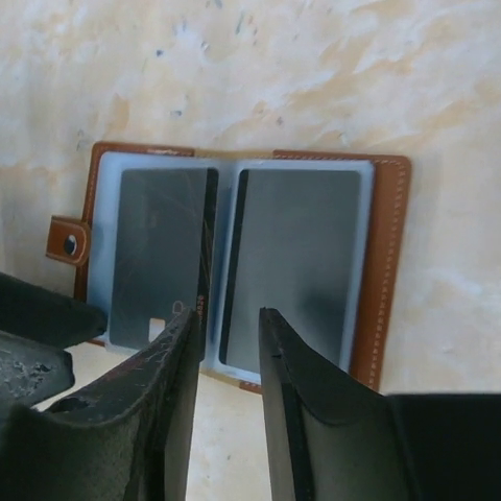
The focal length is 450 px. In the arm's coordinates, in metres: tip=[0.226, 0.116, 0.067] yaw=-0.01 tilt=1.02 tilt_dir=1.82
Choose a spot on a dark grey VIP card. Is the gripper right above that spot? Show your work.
Dark grey VIP card: pixel (166, 195)
Going straight down, the gripper lands at: (280, 311)
Error right in the image: about -0.050 m
Error up in the image: about 0.054 m
Image right, in the arm's axes = (cos(yaw), sin(yaw)) = (cos(-0.01), sin(-0.01)) = (1.000, -0.010)
Image up, in the arm's axes = (-sin(yaw), cos(yaw)) = (0.010, 1.000)
Move = error right * image right + error up * image up = -0.050 * (1.000, -0.010) + 0.054 * (0.010, 1.000) = (-0.049, 0.054) m
New position = tip + move = (0.226, 0.116) + (-0.049, 0.054) = (0.177, 0.170) m
Length of the move = sqrt((-0.049)^2 + 0.054^2) = 0.073 m
Lined up (within 0.02 m)? 0.073 >= 0.02, so no
